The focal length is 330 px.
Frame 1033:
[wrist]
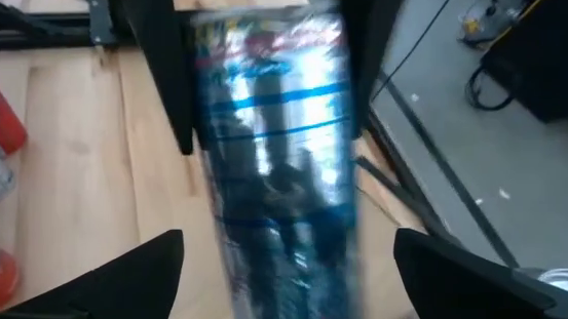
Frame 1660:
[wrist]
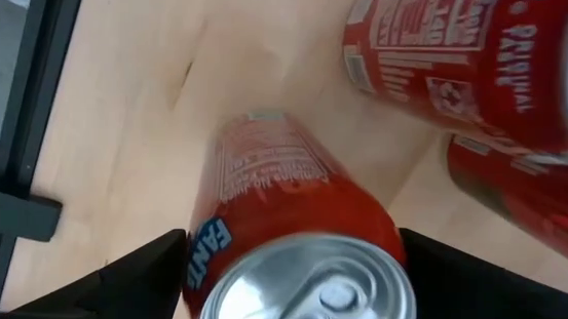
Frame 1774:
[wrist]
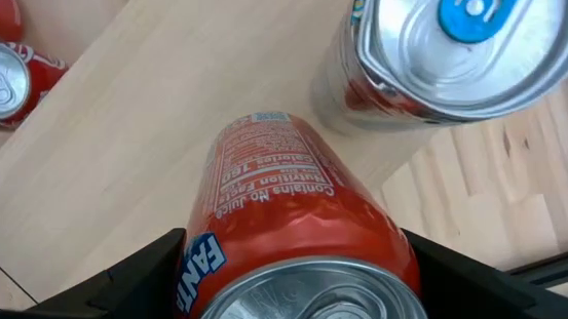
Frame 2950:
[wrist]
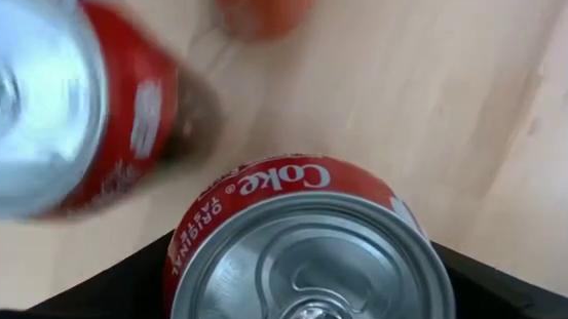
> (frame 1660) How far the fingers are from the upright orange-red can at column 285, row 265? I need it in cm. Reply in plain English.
About 3.9 cm.
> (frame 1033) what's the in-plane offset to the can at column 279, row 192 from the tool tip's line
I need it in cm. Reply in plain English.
Approximately 0.5 cm left and 1.9 cm up.
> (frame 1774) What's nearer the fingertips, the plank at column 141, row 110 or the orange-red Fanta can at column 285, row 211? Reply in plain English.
It would be the orange-red Fanta can.
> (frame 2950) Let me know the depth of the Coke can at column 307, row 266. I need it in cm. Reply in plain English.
Depth: 7.0 cm.
